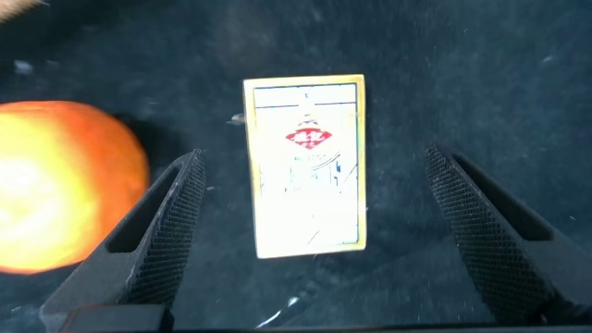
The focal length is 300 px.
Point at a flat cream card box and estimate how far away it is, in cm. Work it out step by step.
Position in the image: (306, 166)
Edge pixels: (303, 77), (312, 253)
Size in the image = sqrt((312 - 303)^2 + (253 - 77)^2) = 176 px
Actual size: about 9.7 cm
Distance from the camera = focal length * actual size / size in the image = 300 * 9.7 / 176 = 16.5 cm
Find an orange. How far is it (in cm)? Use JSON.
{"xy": [61, 185], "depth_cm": 10.7}
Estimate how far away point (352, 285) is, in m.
0.194
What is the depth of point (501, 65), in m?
0.175
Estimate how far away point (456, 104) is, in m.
0.177
